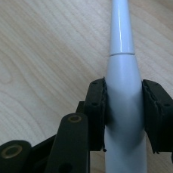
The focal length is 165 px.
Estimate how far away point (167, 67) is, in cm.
11.2
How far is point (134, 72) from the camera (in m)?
0.088
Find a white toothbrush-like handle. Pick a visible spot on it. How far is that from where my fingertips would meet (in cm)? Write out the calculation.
Where the fingertips would meet: pixel (123, 91), depth ≈ 11.2 cm
White toothbrush-like handle: pixel (124, 94), depth ≈ 8.5 cm
Ahead = object depth - fingertip depth = 8.5 - 11.2 = -2.7 cm
Right of the fingertips ≈ -0.1 cm
Down from the fingertips ≈ 0.0 cm
Total distance = √(ahead² + right² + down²) = √((-2.7)² + (-0.1)² + 0.0²) = 2.7 cm
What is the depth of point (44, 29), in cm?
11.4
